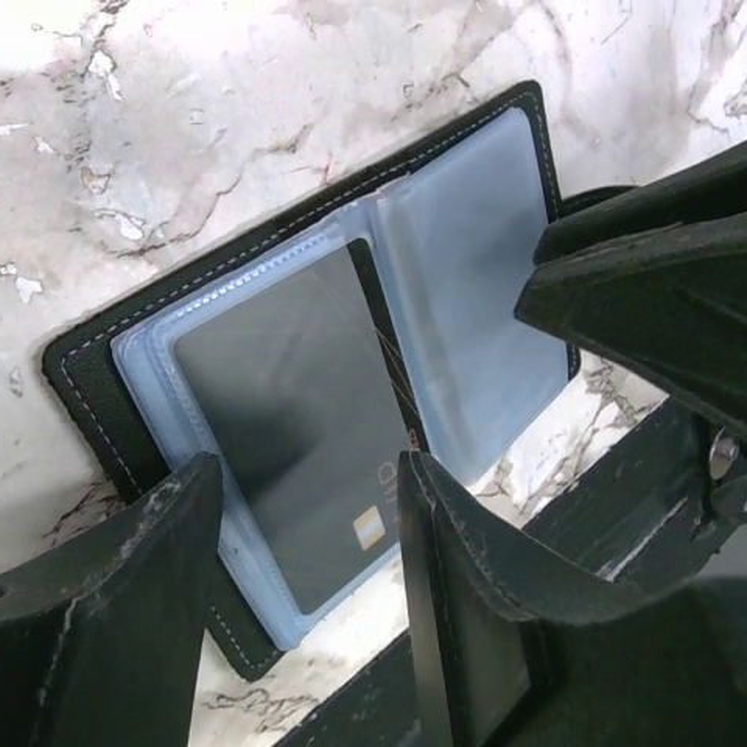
Looking down the gripper's axis, how far ahead of the tips is the card holder at (x=419, y=232)? No need to be exact.
6 centimeters.
Does the direction the gripper faces take it within 4 centimeters of the black cover at (x=84, y=380)? Yes or no?
No.
does the tool need to go right to center on the card holder at (x=419, y=232)
Yes or no?
Yes.
